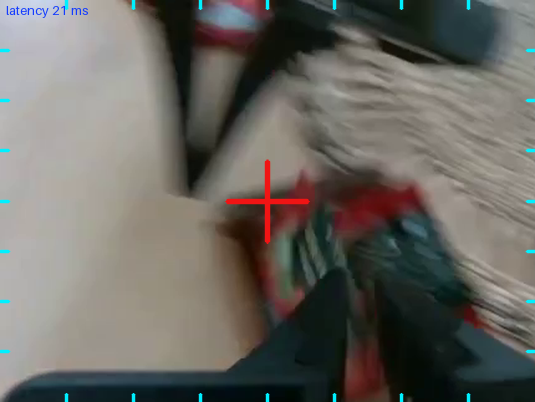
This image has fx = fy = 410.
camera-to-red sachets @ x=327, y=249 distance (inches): 6.0
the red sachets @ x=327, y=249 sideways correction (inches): left by 0.2
